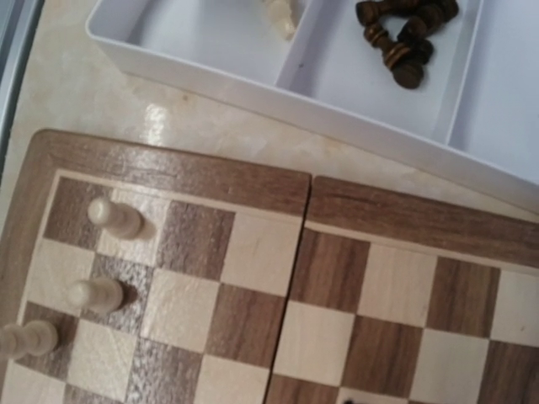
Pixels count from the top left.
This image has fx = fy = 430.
| width of the cream-white pawn at <120, 219> | 1.3 centimeters |
| range to the cream-white pawn at <120, 219> | 17.1 centimeters |
| deeper of the board at <280, 286> and the white divided tray at <465, 128> | The white divided tray |
